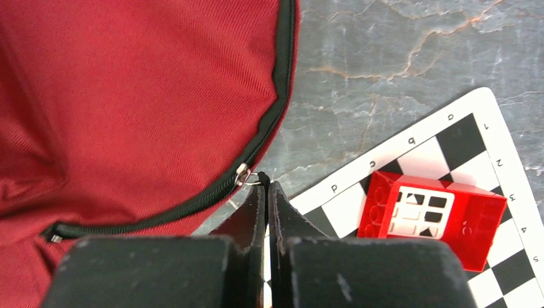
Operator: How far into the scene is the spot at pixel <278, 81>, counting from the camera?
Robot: Its depth is about 20.3cm.
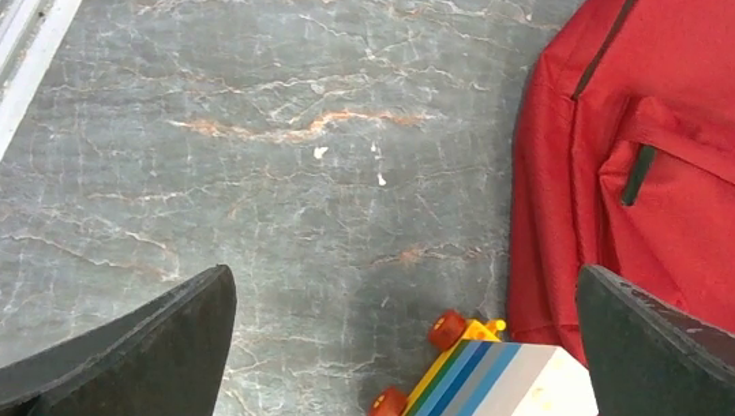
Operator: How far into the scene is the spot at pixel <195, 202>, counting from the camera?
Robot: Its depth is about 39.8cm.
